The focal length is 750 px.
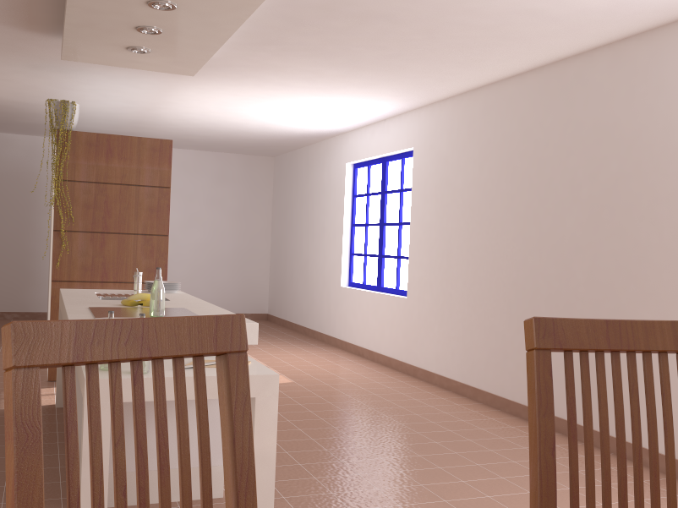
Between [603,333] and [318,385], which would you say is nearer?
[603,333]

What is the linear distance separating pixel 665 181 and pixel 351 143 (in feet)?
15.7

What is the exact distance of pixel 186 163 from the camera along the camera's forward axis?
11.0 metres

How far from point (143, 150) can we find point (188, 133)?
10.8 ft

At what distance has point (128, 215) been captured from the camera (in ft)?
20.2

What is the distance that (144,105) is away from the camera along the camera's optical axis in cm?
752

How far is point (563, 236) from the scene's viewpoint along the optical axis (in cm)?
499

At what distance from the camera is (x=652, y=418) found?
1306 millimetres

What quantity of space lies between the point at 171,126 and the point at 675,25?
6.07 metres

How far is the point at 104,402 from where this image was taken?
277 centimetres

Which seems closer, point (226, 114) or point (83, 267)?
point (83, 267)

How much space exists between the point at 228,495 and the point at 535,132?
4681 mm

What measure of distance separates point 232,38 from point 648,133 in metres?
2.66

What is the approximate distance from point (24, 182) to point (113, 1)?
23.4 ft

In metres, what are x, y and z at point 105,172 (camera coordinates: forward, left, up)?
(6.09, 1.89, 0.66)

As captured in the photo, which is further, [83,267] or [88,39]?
[83,267]

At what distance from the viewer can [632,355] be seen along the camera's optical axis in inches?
52.1

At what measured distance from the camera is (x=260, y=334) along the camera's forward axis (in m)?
9.67

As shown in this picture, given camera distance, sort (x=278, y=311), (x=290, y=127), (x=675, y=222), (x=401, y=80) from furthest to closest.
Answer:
(x=278, y=311), (x=290, y=127), (x=401, y=80), (x=675, y=222)

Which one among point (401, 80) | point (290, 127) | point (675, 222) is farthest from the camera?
point (290, 127)

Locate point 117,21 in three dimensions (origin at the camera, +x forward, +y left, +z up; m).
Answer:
(4.17, 1.23, 1.28)

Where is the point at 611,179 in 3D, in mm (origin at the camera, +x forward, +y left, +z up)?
(4574, -1672, 456)

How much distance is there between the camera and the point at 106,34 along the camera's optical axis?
4.44 m
